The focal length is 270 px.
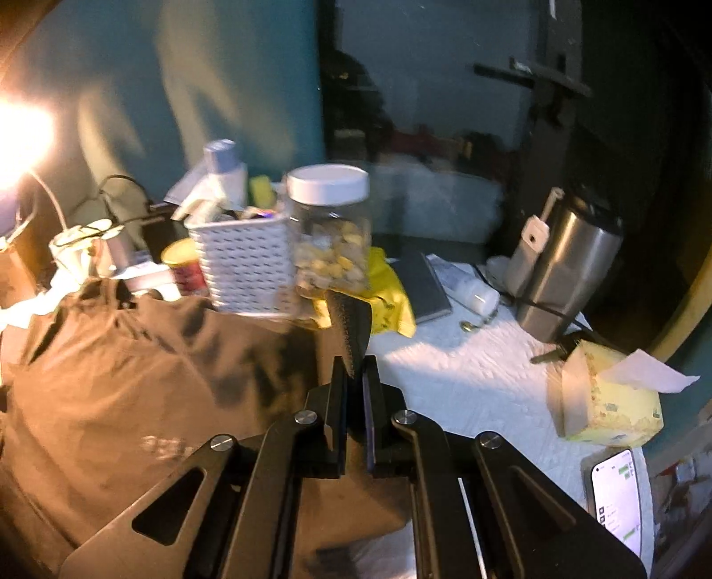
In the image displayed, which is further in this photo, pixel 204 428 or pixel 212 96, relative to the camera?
pixel 212 96

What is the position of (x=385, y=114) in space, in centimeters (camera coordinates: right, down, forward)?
(4.6, -24.1, 31.5)

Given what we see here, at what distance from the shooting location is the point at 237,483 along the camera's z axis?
0.181 feet

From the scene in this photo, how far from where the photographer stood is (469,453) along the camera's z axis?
6.3cm

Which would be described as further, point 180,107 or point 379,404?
point 180,107

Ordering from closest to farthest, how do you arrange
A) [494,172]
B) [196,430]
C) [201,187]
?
[196,430], [201,187], [494,172]

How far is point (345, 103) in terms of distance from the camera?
0.302m

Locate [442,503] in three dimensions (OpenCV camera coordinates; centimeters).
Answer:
(1.8, 4.3, 4.2)

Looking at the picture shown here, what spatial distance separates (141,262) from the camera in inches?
12.17

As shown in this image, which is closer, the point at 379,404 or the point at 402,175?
the point at 379,404

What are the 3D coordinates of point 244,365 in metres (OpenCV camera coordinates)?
(-0.083, 0.056, 0.195)

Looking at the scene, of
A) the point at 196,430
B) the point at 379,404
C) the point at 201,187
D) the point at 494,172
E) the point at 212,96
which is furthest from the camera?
the point at 494,172

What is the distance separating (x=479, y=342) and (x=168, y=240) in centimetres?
38.5

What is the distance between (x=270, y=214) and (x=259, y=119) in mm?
101

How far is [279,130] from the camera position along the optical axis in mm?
221

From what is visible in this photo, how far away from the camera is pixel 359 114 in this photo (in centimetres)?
31.6

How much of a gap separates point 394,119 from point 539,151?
20.4 cm

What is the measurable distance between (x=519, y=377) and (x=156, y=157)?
1.523 feet

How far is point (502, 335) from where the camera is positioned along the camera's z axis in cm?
26.1

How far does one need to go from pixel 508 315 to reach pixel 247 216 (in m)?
0.293

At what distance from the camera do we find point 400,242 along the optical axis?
424mm

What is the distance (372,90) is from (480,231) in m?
0.281

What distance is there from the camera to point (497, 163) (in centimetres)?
34.8
